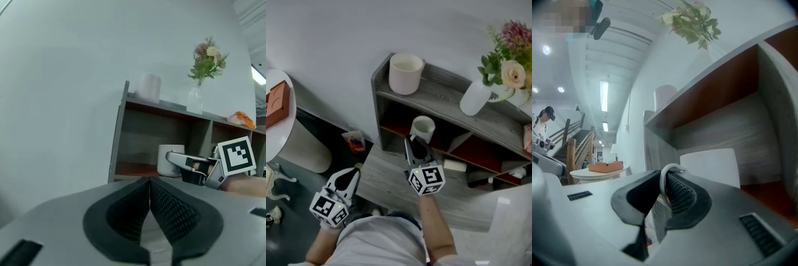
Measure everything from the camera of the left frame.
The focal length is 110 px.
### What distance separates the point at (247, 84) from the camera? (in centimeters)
About 54.9 centimeters.

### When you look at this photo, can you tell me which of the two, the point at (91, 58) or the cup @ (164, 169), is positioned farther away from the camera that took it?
The point at (91, 58) sits farther back.

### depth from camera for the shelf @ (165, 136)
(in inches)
About 18.0 inches from the camera.

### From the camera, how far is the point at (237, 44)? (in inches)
It's roughly 20.8 inches from the lens.

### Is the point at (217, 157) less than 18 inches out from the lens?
yes

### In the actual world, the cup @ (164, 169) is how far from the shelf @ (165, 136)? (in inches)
About 7.1 inches, straight-line.

